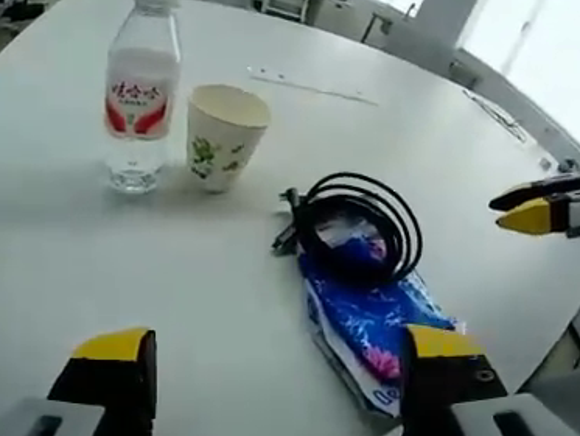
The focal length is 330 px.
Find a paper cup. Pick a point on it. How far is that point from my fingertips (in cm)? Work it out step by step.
Where the fingertips would meet: at (272, 316), depth ≈ 12.4 cm
Paper cup: at (229, 137), depth ≈ 25.4 cm
Forward = object depth - fingertip depth = 25.4 - 12.4 = 13.0 cm
Right of the fingertips ≈ -3.7 cm
Down from the fingertips ≈ -9.2 cm
Total distance = √(forward² + right² + down²) = √(13.0² + (-3.7)² + (-9.2)²) = 16.4 cm
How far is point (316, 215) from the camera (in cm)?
28.0
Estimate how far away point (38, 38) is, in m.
0.42
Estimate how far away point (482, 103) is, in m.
1.43
